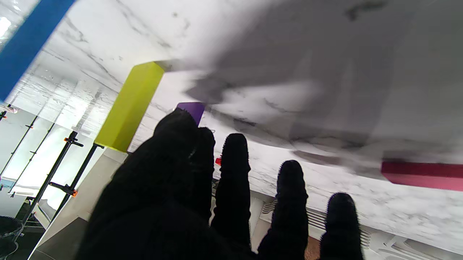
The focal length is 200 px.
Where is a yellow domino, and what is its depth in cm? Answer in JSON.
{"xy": [131, 104], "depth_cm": 8.6}
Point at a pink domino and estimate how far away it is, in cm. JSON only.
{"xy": [423, 175], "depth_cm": 9.1}
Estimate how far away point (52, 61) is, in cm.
13.5
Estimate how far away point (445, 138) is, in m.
0.070
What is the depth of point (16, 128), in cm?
331.2
